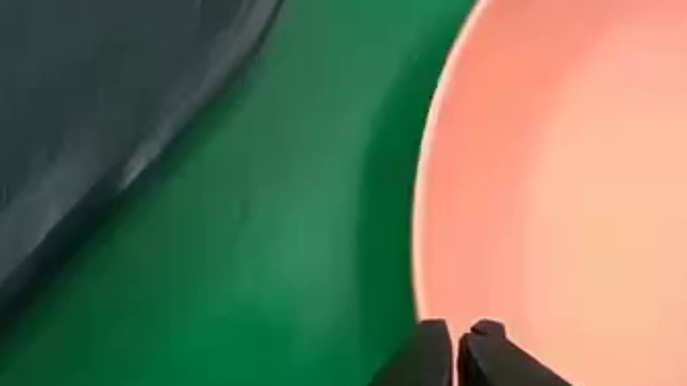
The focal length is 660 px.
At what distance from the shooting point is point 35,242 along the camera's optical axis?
18.3 centimetres

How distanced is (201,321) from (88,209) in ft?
0.15

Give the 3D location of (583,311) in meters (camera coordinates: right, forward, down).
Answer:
(0.082, 0.218, 0.040)

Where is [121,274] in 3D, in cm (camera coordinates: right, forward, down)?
(-6.3, 19.3, 2.4)

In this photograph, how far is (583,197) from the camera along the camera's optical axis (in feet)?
0.73

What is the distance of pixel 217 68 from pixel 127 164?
0.116 ft

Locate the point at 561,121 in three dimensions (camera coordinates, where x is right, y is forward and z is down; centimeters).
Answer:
(7.5, 22.3, -2.4)

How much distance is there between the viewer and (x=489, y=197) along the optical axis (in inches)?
8.33

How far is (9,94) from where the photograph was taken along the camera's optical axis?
0.19 m

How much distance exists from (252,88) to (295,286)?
0.06 m

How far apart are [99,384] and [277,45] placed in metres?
0.11

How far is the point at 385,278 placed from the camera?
21.1cm

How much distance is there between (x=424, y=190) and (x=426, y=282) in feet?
0.09

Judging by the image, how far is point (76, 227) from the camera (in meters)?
0.18

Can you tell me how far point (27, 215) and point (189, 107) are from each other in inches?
2.08

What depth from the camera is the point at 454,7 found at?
22.8 centimetres

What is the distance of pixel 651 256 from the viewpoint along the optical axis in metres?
0.23

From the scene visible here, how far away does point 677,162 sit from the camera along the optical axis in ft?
0.77
